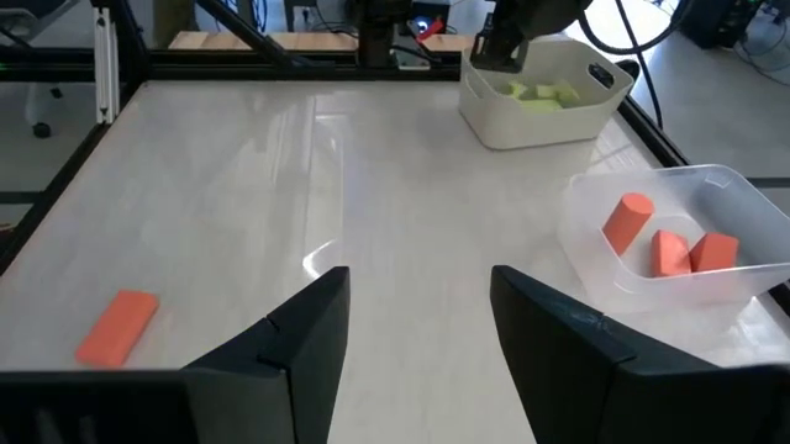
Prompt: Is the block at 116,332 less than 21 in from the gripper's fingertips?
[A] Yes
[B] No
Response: A

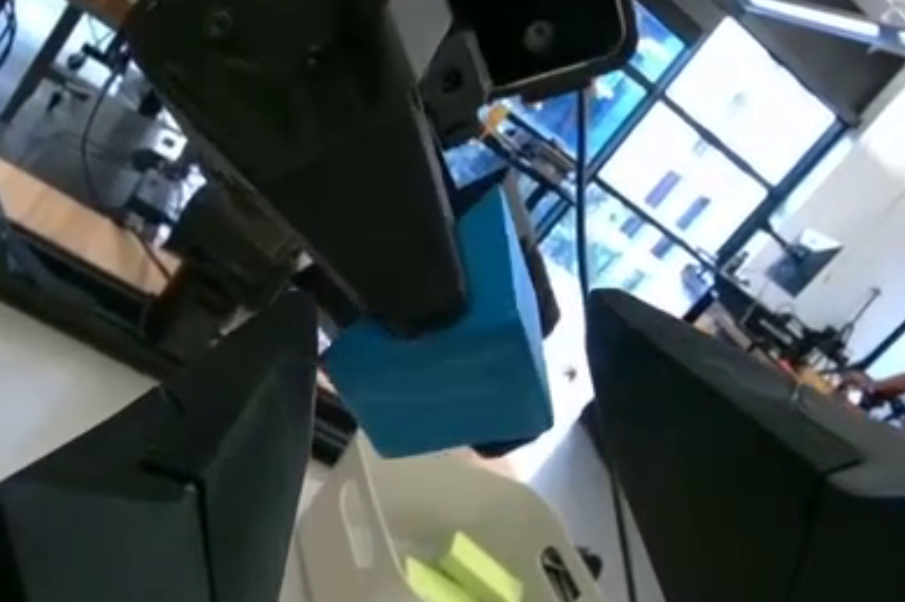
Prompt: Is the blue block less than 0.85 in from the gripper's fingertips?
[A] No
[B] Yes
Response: B

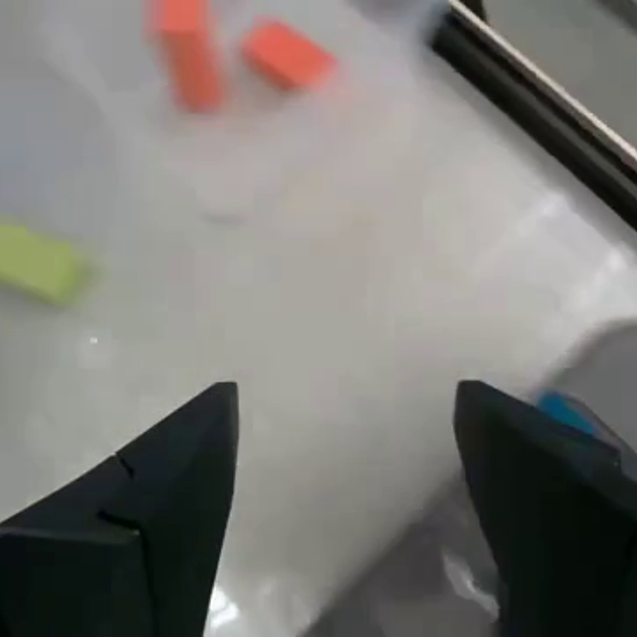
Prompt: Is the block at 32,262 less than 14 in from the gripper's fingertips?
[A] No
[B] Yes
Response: B

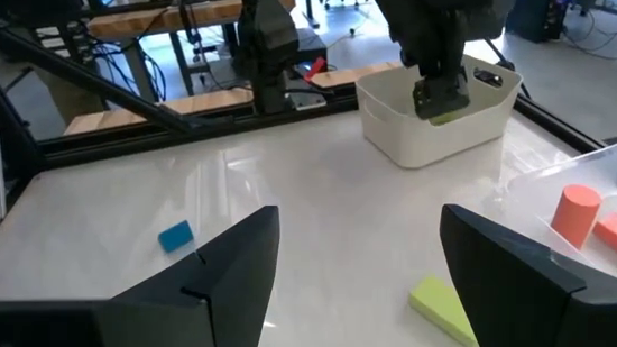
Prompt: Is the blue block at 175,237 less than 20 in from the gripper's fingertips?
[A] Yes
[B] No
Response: A

